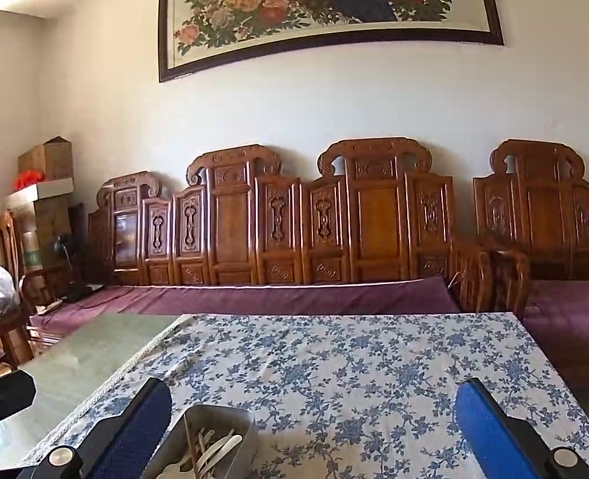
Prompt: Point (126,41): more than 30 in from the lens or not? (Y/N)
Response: Y

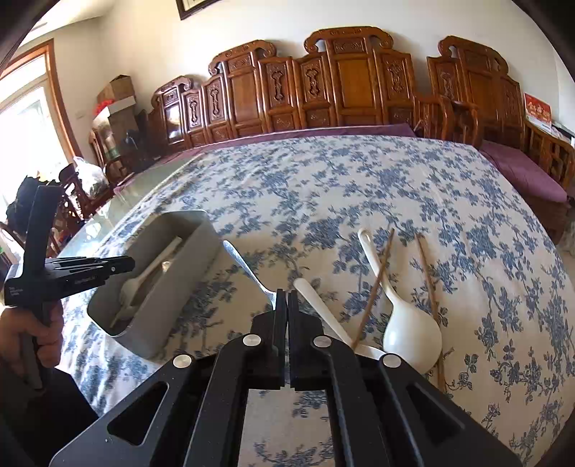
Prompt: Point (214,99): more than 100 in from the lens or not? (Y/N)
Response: N

